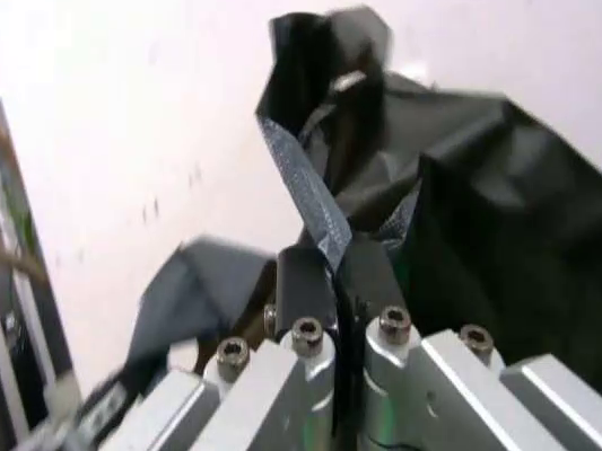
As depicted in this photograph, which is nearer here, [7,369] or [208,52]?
[208,52]

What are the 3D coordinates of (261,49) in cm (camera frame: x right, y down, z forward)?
(-5.9, -19.2, 53.2)

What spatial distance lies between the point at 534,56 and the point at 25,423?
1.38 m

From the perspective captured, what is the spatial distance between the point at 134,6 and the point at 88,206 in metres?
0.30

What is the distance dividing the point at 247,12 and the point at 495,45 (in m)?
0.33

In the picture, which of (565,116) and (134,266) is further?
(134,266)

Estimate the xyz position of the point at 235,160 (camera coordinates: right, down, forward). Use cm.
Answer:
(-10.3, -7.6, 56.7)

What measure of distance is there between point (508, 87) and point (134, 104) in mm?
567

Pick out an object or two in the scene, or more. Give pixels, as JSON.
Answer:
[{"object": "bag", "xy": [317, 212]}]

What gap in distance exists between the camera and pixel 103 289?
0.70 m

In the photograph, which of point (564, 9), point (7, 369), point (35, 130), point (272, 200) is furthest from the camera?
point (7, 369)

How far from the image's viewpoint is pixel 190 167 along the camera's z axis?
1.967 ft

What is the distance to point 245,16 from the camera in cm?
53.7

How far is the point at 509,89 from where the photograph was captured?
42.4 cm

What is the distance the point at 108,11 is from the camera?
2.070 feet

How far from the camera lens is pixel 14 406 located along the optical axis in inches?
40.30

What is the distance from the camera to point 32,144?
0.74 metres

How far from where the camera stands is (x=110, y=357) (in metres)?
0.72
